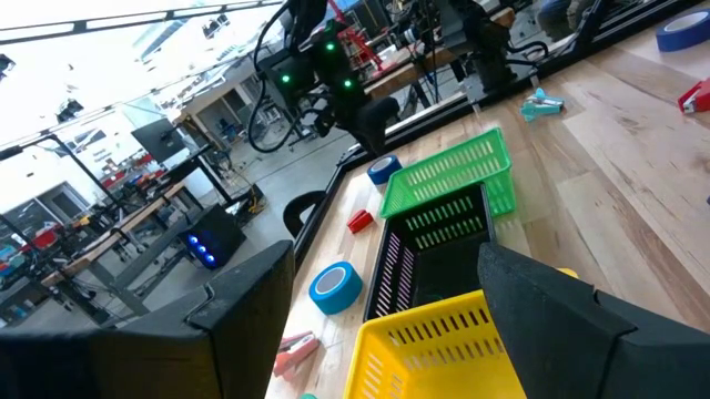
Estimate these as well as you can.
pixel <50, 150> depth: 3.37 meters
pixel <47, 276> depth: 2.97 meters
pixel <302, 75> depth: 0.52 meters
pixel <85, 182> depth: 3.52 meters
